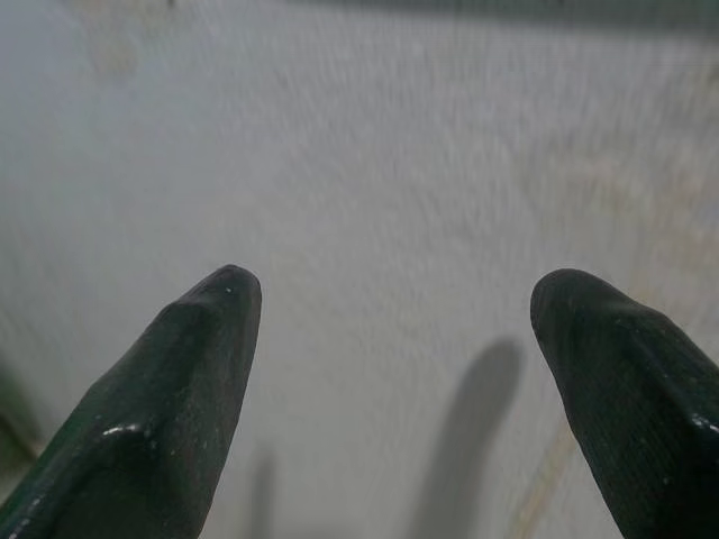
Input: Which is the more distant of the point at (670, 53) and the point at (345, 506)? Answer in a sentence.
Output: In terms of distance to the camera, between the point at (670, 53) and the point at (345, 506) the larger belongs to the point at (345, 506).
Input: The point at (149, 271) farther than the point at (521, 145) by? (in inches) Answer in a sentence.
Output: The difference in camera distance, the point at (149, 271) minus the point at (521, 145), is 8.2in.
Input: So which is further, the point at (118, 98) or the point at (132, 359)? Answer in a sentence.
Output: Comparing the point at (118, 98) with the point at (132, 359), the object at greater depth is the point at (118, 98).
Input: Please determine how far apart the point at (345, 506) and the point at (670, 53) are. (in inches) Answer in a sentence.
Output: The point at (670, 53) lies at a distance from the point at (345, 506) of about 11.5in.
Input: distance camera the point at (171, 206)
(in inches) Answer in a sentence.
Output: The estimated depth of the point at (171, 206) from the camera is 10.9in.
